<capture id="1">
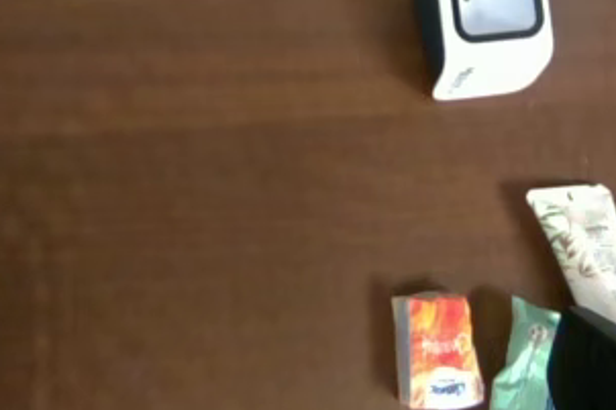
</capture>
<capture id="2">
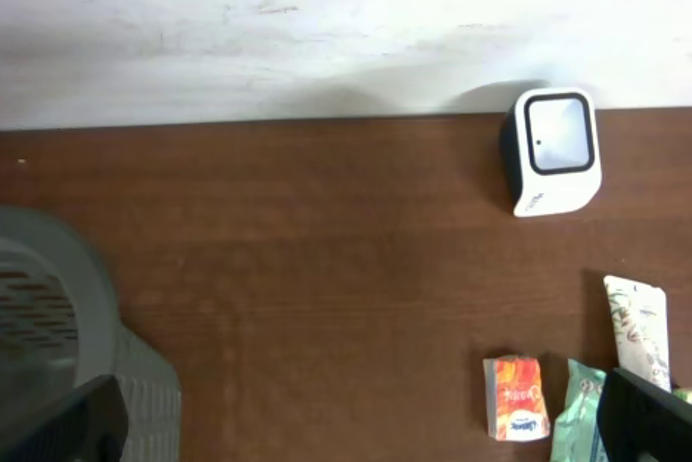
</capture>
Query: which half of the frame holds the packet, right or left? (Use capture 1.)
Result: Right
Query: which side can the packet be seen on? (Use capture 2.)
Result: Right
